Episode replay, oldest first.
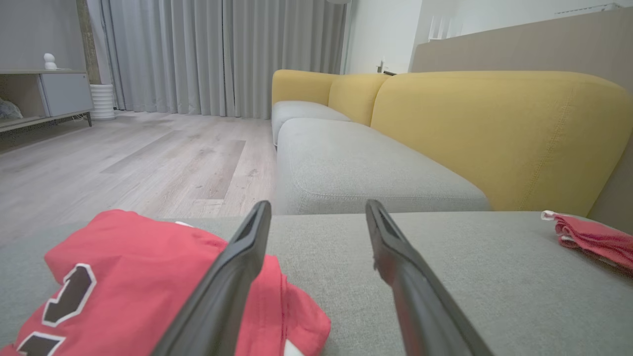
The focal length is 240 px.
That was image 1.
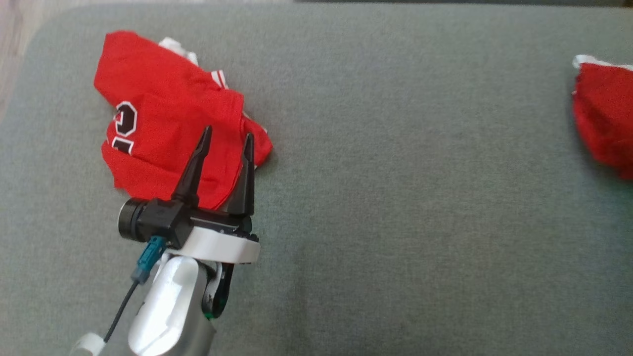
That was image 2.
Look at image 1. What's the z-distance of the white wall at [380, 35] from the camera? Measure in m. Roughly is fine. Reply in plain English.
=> The depth is 2.2 metres.
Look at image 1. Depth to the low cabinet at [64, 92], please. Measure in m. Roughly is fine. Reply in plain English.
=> I'd estimate 1.8 metres.
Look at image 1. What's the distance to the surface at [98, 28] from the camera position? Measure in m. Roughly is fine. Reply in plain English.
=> 2.7 metres, roughly.
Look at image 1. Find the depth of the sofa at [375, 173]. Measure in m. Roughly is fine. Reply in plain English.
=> Estimated at 0.6 metres.
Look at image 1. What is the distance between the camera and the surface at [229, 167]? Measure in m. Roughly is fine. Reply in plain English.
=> Around 1.6 metres.
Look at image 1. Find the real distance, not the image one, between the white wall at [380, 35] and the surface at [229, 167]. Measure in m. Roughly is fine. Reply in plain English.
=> Looks like 1.8 metres.
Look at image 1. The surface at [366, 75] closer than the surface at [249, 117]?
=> yes
